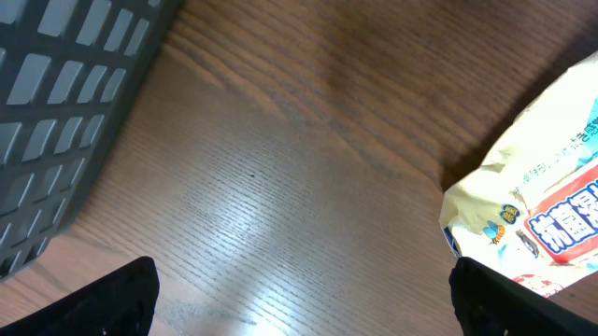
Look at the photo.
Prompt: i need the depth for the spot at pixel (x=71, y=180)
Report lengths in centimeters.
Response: 22.3

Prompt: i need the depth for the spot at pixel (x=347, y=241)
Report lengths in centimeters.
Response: 26.6

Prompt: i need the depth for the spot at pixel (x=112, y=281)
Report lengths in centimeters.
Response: 7.5

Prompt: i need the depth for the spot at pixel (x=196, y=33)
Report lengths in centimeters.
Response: 24.5

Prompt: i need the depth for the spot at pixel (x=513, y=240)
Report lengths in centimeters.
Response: 21.8

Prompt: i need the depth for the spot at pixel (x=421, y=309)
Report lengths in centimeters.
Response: 27.2

